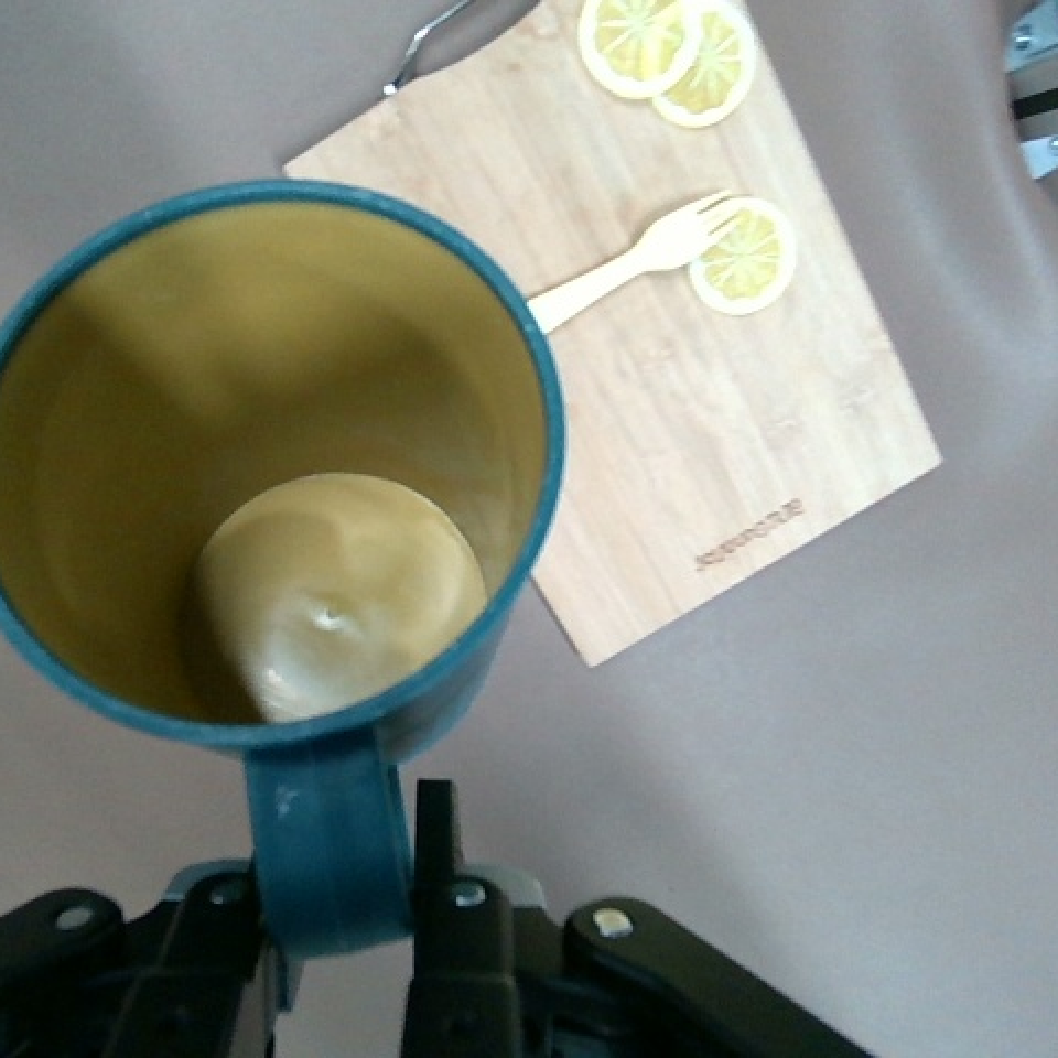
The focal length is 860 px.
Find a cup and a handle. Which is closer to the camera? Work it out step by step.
Cup: at (250, 340), depth ≈ 15.0 cm
Handle: at (322, 799), depth ≈ 11.2 cm
Depths: 11.2 < 15.0
Closer: handle
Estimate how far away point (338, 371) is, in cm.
16.1
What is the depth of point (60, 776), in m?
0.530
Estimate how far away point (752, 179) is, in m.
0.448
